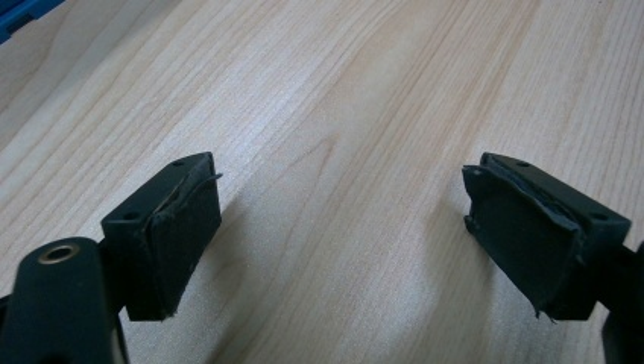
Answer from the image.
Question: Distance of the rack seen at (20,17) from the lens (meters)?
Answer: 0.133m.

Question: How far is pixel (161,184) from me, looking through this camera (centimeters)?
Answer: 7.5cm.

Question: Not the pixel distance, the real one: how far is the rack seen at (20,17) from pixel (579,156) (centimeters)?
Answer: 22.0cm.

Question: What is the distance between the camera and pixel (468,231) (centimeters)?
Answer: 10.1cm.

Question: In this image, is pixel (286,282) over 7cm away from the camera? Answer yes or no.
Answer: Yes.

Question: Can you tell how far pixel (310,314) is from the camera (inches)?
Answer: 3.6in.

